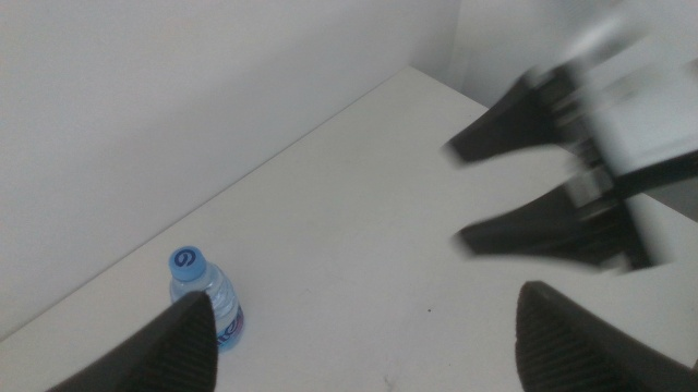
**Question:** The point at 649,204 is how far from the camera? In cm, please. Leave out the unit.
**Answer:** 71.6

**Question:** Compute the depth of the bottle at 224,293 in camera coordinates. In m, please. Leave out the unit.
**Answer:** 0.518

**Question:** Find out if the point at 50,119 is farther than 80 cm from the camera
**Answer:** no

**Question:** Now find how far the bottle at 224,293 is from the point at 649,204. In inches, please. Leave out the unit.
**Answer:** 23.8

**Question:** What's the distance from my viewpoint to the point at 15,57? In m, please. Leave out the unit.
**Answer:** 0.437

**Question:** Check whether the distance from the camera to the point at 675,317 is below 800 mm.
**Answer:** yes

